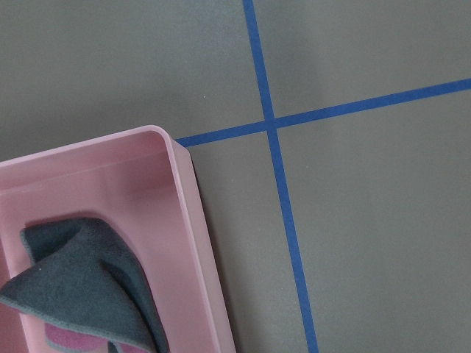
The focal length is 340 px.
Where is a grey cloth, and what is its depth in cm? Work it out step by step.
Location: (84, 284)
Opposite edges: (81, 332), (109, 225)
Apparent span = √((109 − 81)² + (332 − 225)²) = 111 px
True span ≈ 10.3 cm
Depth = focal length × true span / apparent span = 340 × 10.3 / 111 = 31.5 cm
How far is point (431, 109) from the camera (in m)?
0.334
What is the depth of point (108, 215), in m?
0.363
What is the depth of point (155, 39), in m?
0.352
